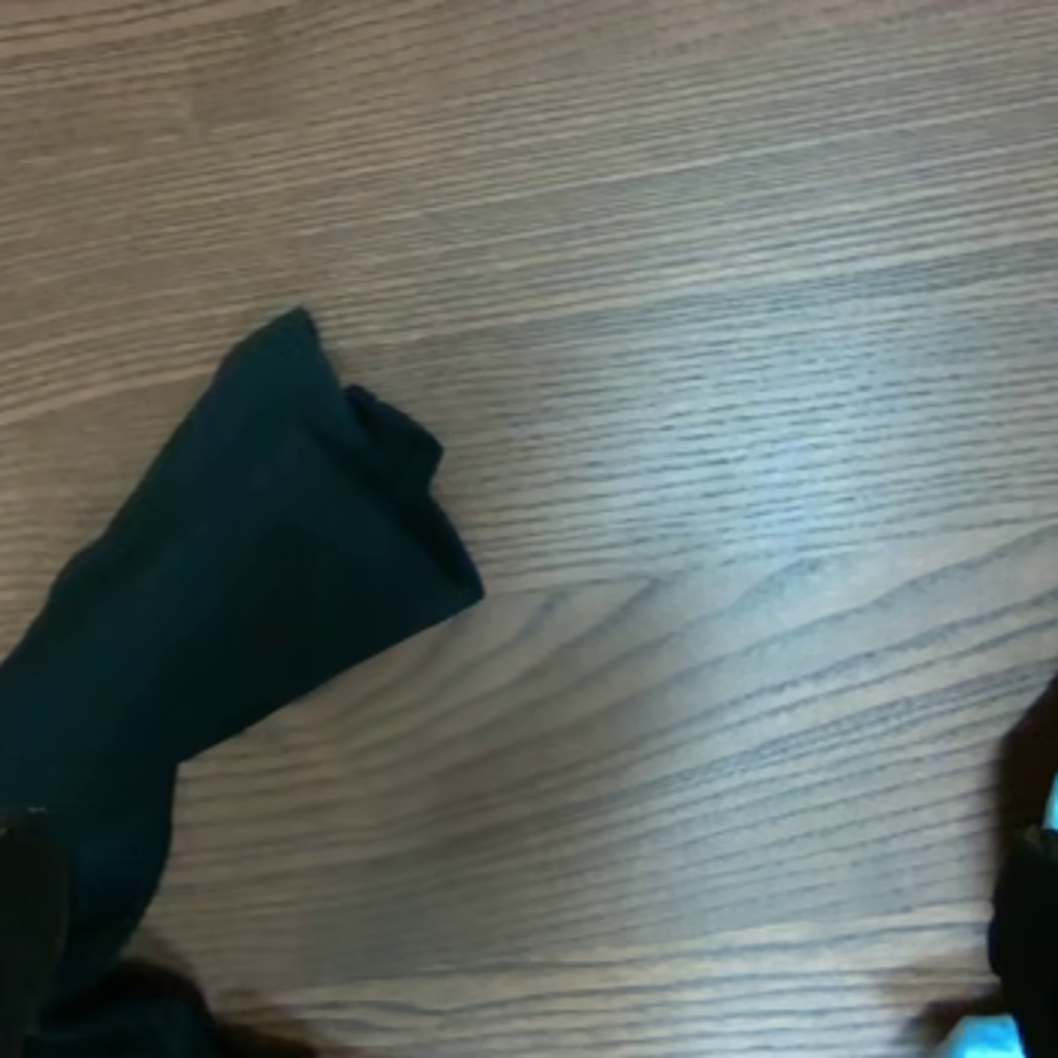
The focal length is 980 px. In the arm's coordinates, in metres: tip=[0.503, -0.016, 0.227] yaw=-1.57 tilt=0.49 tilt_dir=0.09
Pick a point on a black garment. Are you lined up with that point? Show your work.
Black garment: at (272, 562)
Spot straight below the gripper: (560, 644)
Error right in the picture ≈ -0.083 m
Error up in the picture ≈ 0.027 m
Picture right, in the arm's axes = (cos(yaw), sin(yaw)) = (cos(-1.57), sin(-1.57)) = (0.001, -1.000)
Picture up, in the arm's axes = (-sin(yaw), cos(yaw)) = (1.000, 0.001)
Move = error right · picture right + error up · picture up = -0.083 · (0.001, -1.000) + 0.027 · (1.000, 0.001) = (0.027, 0.083) m
New position = tip + move = (0.503, -0.016) + (0.027, 0.083) = (0.530, 0.067) m
Distance to move = √(0.027² + 0.083²) = 0.087 m
Lined up (within 0.02 m)? 0.087 ≥ 0.02, so no
